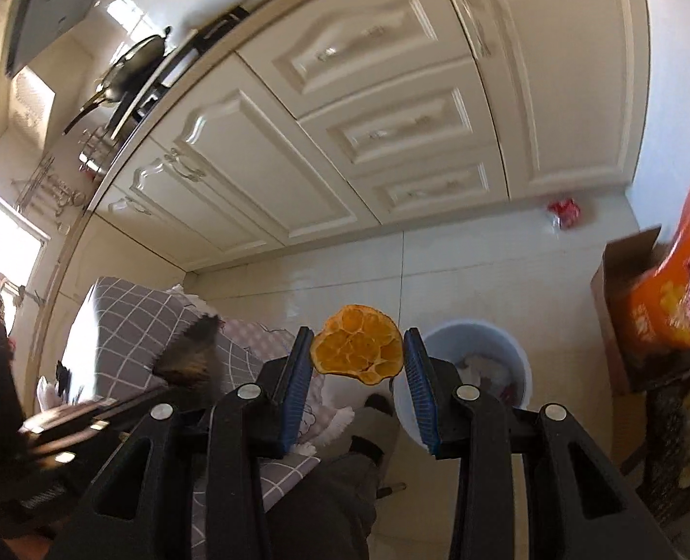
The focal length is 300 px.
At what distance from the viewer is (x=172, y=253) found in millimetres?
1380

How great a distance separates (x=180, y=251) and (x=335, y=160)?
1.034m

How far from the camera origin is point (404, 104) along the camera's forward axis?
20.83 inches

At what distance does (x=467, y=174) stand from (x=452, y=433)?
29.27 inches

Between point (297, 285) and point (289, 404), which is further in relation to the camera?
point (297, 285)

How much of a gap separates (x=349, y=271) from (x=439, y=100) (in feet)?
2.168

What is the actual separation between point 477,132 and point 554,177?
0.276 m

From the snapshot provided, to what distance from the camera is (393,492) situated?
2.069ft

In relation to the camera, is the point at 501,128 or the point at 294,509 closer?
the point at 294,509

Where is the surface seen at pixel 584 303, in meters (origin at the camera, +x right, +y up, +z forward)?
(0.616, -0.071, 0.593)

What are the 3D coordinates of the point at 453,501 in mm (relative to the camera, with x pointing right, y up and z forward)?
(258, -559, 560)

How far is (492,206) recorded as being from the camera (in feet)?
2.611

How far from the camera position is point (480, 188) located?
0.718m

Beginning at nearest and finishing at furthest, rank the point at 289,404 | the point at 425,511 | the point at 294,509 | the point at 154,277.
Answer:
1. the point at 289,404
2. the point at 294,509
3. the point at 425,511
4. the point at 154,277

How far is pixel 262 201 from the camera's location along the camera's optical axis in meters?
0.908

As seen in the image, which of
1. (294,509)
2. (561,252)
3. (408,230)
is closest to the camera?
(294,509)

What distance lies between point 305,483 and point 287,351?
33.1cm

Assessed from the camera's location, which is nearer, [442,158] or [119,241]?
[442,158]

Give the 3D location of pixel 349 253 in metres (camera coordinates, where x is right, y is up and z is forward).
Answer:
(0.016, 0.097, 1.082)

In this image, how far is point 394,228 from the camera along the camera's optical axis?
38.81 inches

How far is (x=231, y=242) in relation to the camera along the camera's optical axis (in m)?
1.198

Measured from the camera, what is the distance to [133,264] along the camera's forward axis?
4.175ft
